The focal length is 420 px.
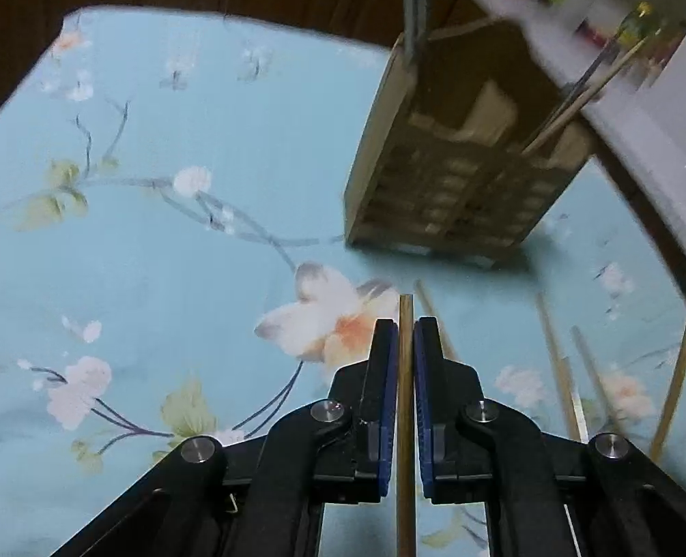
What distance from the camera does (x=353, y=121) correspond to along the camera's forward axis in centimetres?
41.7

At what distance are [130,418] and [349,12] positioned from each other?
1266mm

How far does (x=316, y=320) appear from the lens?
0.889ft

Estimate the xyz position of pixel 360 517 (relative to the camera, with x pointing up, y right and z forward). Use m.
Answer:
(-0.131, 0.005, 0.203)

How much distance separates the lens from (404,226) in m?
0.303

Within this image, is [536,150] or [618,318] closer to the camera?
[536,150]

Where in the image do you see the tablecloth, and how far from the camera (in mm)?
(115, 254), 252 mm

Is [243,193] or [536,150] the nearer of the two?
[536,150]

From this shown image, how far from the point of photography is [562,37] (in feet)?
3.008

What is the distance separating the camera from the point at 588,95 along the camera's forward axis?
0.815 ft

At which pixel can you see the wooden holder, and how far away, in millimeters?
(456, 159), 252 millimeters

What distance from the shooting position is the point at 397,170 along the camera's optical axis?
10.27 inches

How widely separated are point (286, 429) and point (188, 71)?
16.90 inches

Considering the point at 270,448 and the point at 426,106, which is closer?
the point at 270,448

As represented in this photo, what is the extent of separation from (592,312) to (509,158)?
0.194 meters

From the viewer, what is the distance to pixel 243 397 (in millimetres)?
228

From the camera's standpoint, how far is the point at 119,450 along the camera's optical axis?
0.614 feet

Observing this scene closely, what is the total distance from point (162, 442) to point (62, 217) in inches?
6.81

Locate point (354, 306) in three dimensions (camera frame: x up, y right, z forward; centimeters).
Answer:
(-1.9, 0.8, 28.6)
